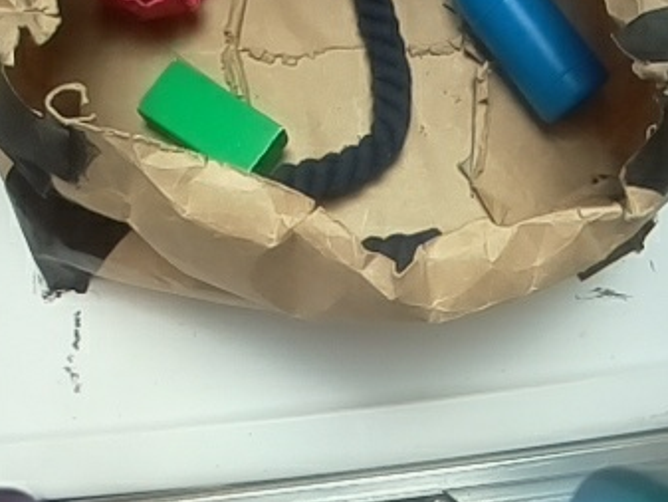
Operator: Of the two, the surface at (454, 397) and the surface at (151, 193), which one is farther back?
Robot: the surface at (454, 397)
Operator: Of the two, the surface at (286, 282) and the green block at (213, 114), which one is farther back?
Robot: the green block at (213, 114)
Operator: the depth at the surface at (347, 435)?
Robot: 0.306m
